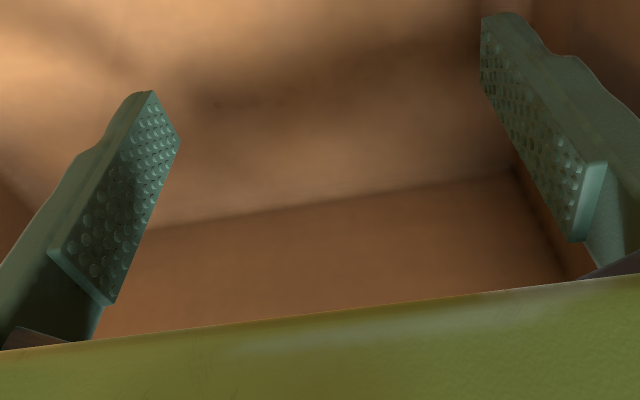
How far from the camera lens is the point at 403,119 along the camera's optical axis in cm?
18.8

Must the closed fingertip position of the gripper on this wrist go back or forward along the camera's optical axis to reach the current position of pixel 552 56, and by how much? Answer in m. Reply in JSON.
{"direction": "back", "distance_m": 0.040}

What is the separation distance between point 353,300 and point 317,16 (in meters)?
0.11

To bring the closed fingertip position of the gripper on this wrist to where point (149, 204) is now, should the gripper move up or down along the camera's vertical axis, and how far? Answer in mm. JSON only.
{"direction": "down", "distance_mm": 39}

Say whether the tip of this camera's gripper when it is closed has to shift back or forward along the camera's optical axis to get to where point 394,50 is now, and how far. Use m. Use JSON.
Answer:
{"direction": "forward", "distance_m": 0.026}

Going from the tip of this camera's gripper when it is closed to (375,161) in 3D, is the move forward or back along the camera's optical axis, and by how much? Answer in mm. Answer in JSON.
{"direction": "forward", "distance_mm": 63}

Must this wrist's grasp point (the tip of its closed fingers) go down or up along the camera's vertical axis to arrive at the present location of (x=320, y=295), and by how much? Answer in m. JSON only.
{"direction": "down", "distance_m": 0.077}

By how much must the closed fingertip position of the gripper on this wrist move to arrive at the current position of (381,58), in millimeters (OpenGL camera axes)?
(26, 18, -28)

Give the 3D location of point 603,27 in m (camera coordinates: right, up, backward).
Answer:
(0.072, 0.044, -0.109)

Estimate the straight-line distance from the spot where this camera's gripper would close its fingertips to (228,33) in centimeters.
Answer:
4.7

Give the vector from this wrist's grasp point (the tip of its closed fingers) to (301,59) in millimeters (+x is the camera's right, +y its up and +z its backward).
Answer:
(-6, 18, -29)

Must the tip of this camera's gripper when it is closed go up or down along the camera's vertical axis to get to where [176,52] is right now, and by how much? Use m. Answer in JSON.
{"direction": "up", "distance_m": 0.021}

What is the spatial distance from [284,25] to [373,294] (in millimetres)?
110

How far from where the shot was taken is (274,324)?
2.03 inches

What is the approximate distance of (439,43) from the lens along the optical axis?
0.541 ft

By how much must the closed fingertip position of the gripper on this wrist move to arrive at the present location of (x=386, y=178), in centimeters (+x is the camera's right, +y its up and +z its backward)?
(3.4, -2.7, -7.0)

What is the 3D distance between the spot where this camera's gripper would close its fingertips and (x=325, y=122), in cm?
4.9

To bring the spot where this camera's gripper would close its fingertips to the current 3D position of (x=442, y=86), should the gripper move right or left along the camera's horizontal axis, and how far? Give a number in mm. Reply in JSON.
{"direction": "right", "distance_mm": 52}

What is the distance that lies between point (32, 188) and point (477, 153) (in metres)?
0.22

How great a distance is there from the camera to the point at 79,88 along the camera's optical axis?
0.18 meters
